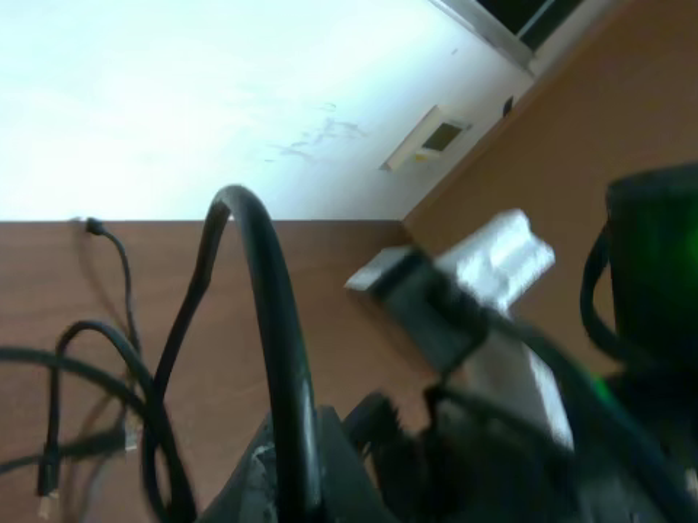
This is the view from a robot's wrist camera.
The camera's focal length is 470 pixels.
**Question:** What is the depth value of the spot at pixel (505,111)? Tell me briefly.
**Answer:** From the lens, the spot at pixel (505,111) is about 0.873 m away.

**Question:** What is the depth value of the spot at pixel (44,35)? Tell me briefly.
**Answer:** From the lens, the spot at pixel (44,35) is about 0.326 m away.

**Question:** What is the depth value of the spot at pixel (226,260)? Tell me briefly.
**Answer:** From the lens, the spot at pixel (226,260) is about 0.600 m away.

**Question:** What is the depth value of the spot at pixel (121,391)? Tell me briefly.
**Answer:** From the lens, the spot at pixel (121,391) is about 0.402 m away.

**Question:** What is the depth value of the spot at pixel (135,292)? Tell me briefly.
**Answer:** From the lens, the spot at pixel (135,292) is about 0.479 m away.

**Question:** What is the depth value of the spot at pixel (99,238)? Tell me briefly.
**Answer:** From the lens, the spot at pixel (99,238) is about 0.492 m away.

